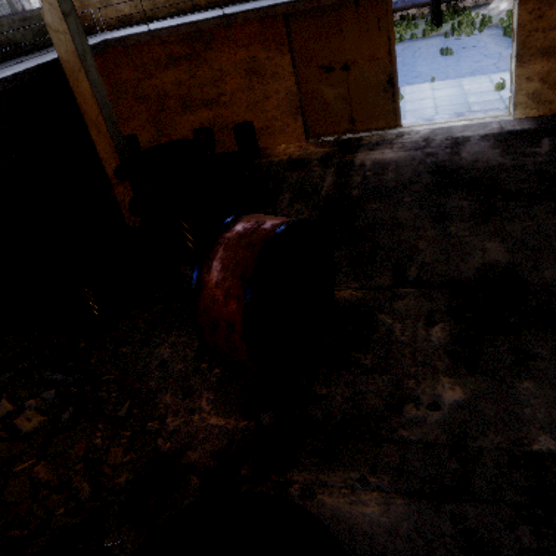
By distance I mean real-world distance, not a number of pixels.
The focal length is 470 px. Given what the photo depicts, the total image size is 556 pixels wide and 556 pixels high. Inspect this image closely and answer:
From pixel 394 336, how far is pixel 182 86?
10.3 meters

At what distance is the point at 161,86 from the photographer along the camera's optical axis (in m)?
13.5

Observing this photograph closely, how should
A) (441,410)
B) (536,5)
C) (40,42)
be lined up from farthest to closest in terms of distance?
(40,42), (536,5), (441,410)

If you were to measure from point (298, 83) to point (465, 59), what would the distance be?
10169mm

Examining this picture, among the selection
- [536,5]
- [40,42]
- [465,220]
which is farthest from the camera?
[40,42]

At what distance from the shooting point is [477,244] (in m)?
8.05

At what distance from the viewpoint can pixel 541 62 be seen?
36.2 feet

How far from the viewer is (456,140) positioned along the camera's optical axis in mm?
11598

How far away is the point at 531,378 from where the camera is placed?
19.0ft

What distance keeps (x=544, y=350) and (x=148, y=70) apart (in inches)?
488

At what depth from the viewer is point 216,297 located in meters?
5.60

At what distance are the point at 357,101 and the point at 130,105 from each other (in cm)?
698

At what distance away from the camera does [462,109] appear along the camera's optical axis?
47.1 feet

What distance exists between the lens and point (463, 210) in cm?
898

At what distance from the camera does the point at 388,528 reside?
4.82m

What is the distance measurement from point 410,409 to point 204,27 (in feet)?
29.1

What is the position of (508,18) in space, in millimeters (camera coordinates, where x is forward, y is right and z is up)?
(21658, 11179, 12639)

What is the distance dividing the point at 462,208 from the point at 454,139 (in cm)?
357

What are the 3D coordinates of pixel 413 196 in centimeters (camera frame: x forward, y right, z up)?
(978, 284, 174)

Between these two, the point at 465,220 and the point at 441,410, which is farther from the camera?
the point at 465,220

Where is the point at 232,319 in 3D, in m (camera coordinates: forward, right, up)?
(5.51, -0.53, -0.44)
